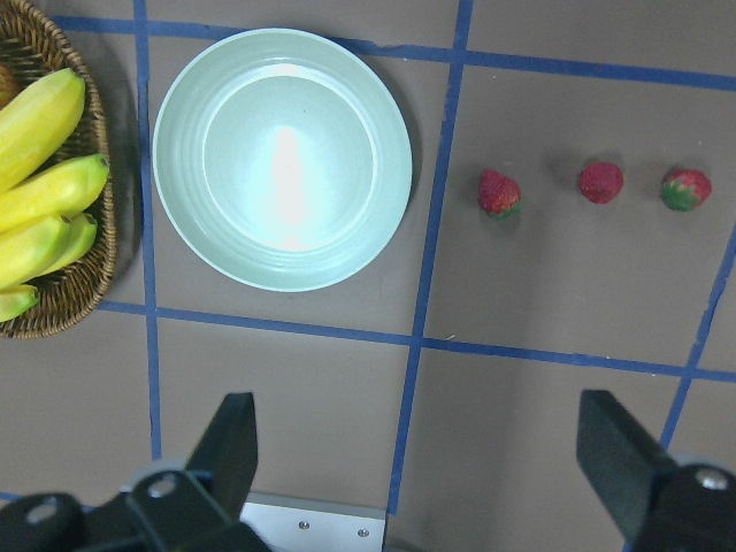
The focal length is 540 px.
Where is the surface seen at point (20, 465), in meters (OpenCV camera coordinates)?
(-0.365, 0.195, 0.546)

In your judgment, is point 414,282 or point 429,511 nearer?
point 414,282

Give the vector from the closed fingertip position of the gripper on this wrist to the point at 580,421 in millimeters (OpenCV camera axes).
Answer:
(43, 1, -15)

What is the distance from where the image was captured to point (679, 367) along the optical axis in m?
0.460

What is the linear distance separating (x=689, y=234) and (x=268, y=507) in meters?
0.452

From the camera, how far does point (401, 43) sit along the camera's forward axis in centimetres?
38.8

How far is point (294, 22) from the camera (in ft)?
1.275

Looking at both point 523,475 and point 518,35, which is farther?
point 523,475

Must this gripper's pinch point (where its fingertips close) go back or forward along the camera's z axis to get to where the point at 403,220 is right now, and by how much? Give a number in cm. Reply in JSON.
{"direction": "forward", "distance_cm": 27.3}

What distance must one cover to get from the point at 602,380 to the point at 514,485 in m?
0.135

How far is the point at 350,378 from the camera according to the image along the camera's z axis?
19.09 inches

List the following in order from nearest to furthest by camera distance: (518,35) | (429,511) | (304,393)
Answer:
(518,35)
(304,393)
(429,511)

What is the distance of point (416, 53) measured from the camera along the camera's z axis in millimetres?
390

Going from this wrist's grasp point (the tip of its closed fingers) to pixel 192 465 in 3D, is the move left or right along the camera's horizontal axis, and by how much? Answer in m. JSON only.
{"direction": "left", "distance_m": 0.049}

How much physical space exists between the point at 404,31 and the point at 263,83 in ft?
0.356

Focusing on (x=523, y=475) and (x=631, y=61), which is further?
(x=523, y=475)

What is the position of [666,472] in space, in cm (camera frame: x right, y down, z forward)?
(5.7, 3.9, 10.6)

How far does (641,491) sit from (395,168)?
319 millimetres

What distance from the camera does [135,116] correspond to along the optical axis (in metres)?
0.420

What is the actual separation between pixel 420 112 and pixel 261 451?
13.61 inches

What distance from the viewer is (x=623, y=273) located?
1.430ft

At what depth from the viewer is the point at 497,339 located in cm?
46.3

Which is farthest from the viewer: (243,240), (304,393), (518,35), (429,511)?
(429,511)

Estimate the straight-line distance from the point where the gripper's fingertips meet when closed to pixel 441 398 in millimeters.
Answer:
338

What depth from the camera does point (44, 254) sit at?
14.86 inches

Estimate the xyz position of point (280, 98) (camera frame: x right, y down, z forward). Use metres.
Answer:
(-0.072, -0.131, 0.400)

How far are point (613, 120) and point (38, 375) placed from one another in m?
0.549
